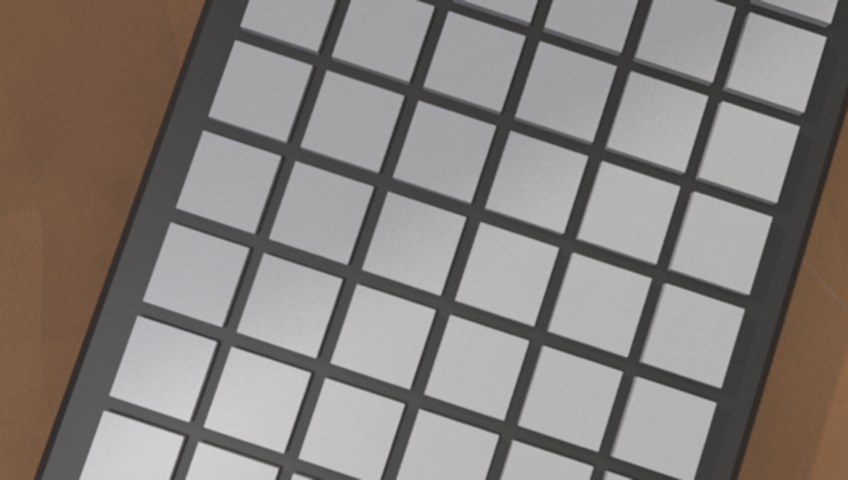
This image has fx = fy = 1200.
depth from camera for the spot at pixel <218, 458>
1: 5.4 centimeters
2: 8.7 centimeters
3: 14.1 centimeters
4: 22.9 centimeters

4

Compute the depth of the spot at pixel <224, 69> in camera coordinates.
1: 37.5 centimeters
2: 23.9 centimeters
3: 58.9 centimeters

2

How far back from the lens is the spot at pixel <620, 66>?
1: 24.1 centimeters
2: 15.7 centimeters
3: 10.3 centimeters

1

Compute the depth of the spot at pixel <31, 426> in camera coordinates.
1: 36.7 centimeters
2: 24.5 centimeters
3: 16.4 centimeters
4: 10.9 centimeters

2

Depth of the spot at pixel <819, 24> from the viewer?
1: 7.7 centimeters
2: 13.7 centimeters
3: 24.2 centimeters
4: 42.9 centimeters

3

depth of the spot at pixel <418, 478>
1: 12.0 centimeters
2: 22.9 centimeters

2

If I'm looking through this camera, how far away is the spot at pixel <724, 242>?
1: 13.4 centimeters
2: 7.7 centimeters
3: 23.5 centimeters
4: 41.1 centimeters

3

